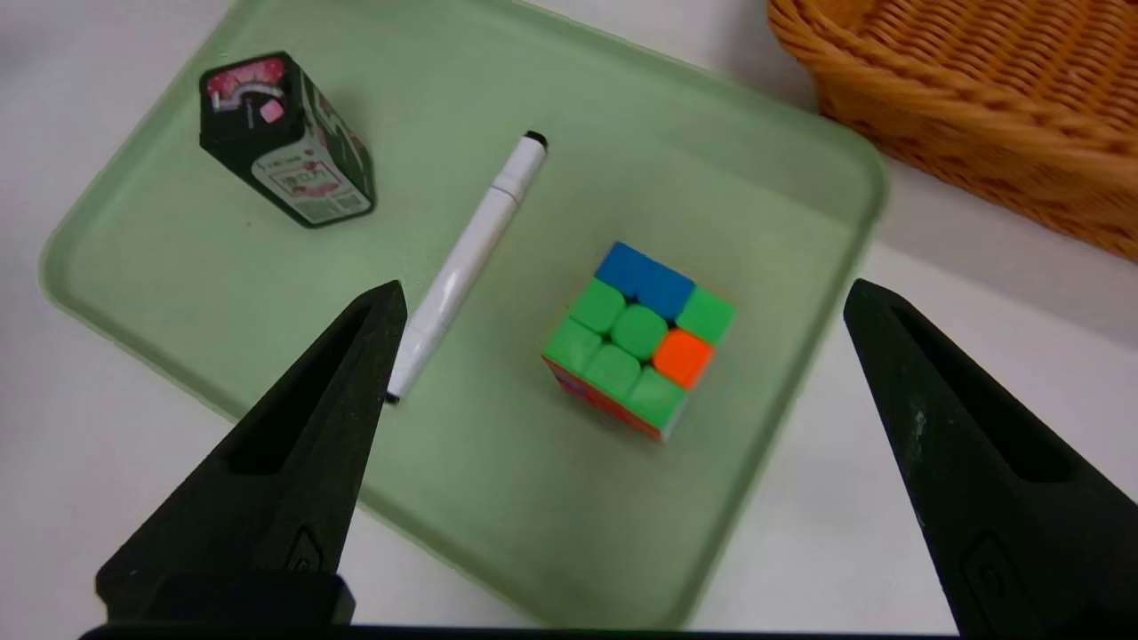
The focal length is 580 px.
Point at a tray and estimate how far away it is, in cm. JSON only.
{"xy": [579, 514], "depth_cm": 25.4}
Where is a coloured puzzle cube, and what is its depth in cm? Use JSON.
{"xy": [629, 348], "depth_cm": 21.5}
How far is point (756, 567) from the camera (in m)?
0.242
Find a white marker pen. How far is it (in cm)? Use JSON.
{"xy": [428, 323], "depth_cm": 27.1}
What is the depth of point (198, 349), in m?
0.296
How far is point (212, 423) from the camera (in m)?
0.286
